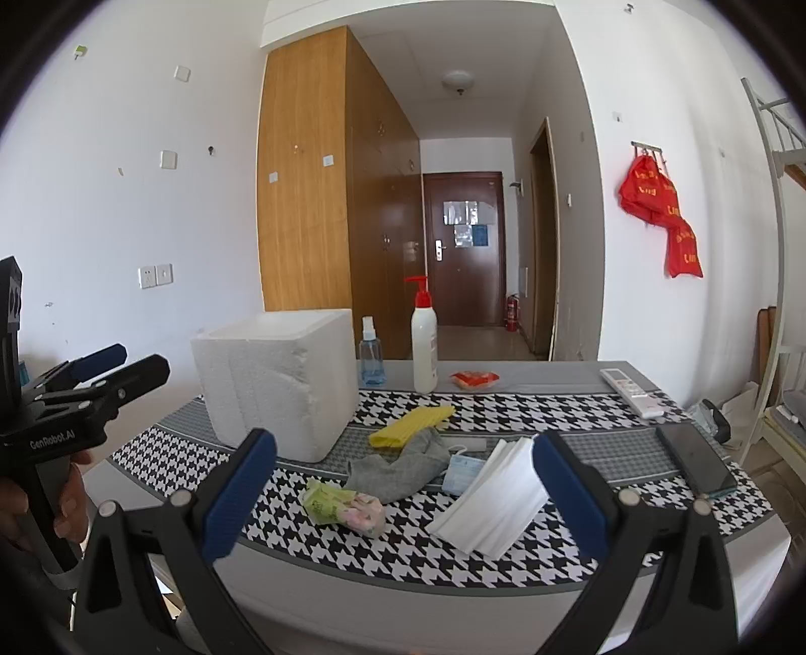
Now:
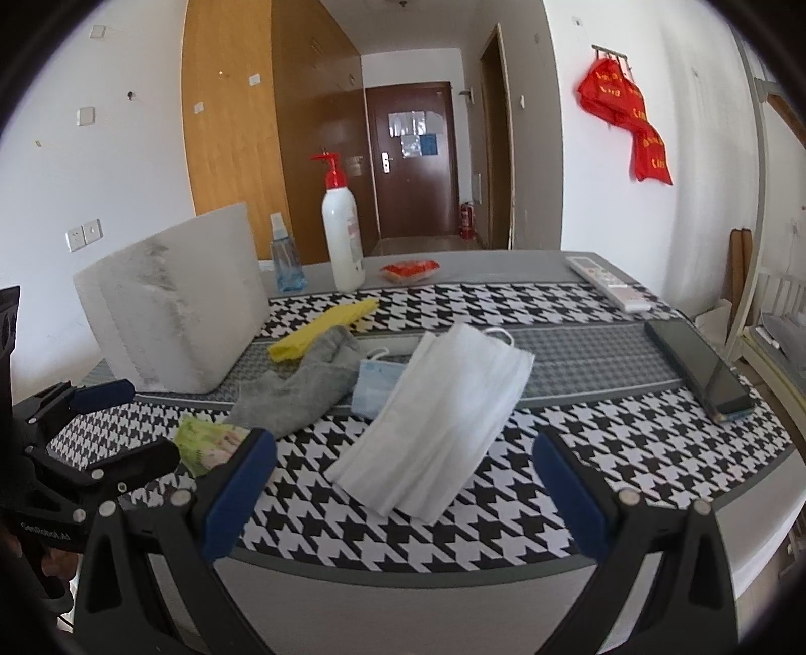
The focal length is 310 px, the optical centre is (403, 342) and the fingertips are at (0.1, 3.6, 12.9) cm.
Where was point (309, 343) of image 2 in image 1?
[409, 438]
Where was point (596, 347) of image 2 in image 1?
[615, 449]
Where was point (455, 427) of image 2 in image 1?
[516, 502]
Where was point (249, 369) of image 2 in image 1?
[349, 448]
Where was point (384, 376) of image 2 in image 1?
[468, 467]
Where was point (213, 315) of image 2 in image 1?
[328, 404]
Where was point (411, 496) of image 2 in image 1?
[485, 543]
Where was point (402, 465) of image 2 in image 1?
[481, 524]
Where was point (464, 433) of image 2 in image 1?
[520, 505]
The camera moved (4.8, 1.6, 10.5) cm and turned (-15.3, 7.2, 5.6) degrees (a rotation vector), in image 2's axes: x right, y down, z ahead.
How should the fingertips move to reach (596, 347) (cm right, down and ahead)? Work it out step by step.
In image 1: (615, 449)
Lens distortion: too large to triangulate
Depth by eye ≈ 26.2 cm
Right of the camera ≈ 19.0 cm
Down from the camera ≈ 0.5 cm
From the fingertips = (right, down, depth) − fingertips = (19.0, 0.5, 26.2) − (0.1, 3.6, 12.9) = (18.9, -3.1, 13.3) cm
Would the fingertips close on that exact spot? no
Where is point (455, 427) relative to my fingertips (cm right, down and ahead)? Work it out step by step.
In image 1: (516, 502)
Lens distortion: too large to triangulate
Depth by eye ≈ 16.0 cm
Right of the camera ≈ 2.8 cm
Down from the camera ≈ 4.5 cm
From the fingertips = (right, down, depth) − fingertips = (2.8, 4.5, 16.0) − (0.1, 3.6, 12.9) = (2.7, 0.9, 3.1) cm
Would the fingertips close on that exact spot? no
